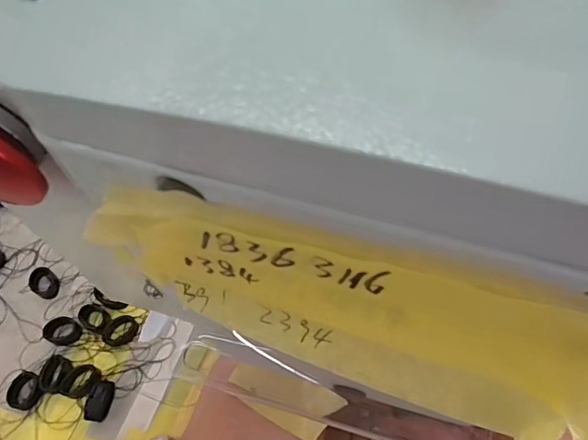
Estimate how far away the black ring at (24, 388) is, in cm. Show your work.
Edge pixels: (24, 370), (24, 411)
Physical span ≈ 2.4 cm
Apparent span = 411 - 370 = 41 px
Focal length ≈ 440 px
Depth = focal length × physical span / apparent span = 440 × 2.4 / 41 = 25.8 cm
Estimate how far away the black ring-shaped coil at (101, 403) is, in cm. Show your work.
Edge pixels: (107, 379), (91, 421)
Physical span ≈ 2.6 cm
Apparent span = √((107 - 91)² + (421 - 379)²) = 45 px
Depth = focal length × physical span / apparent span = 440 × 2.6 / 45 = 25.4 cm
